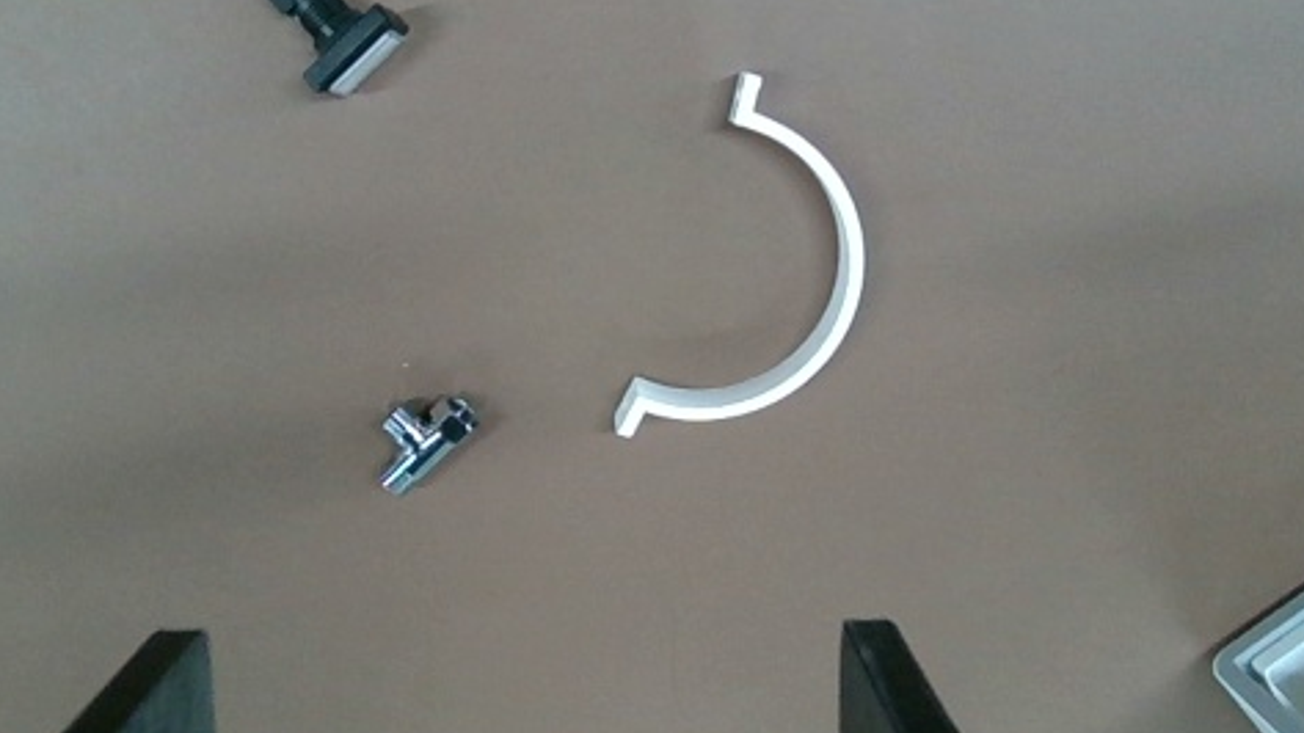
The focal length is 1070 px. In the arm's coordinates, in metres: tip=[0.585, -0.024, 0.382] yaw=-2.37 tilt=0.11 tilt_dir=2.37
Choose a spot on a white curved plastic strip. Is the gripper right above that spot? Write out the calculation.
White curved plastic strip: at (649, 398)
Where the gripper would land: (575, 216)
Error right in the image: about 0.035 m
Error up in the image: about -0.091 m
Image right, in the arm's axes = (cos(yaw), sin(yaw)) = (cos(-2.37), sin(-2.37)) = (-0.717, -0.697)
Image up, in the arm's axes = (-sin(yaw), cos(yaw)) = (0.697, -0.717)
Move = error right * image right + error up * image up = 0.035 * (-0.717, -0.697) + (-0.091) * (0.697, -0.717) = (-0.089, 0.041) m
Goal = tip + move = (0.585, -0.024) + (-0.089, 0.041) = (0.496, 0.017) m
Distance to move = sqrt((-0.089)^2 + 0.041^2) = 0.098 m
Lined up (within 0.02 m)? 0.098 >= 0.02, so no
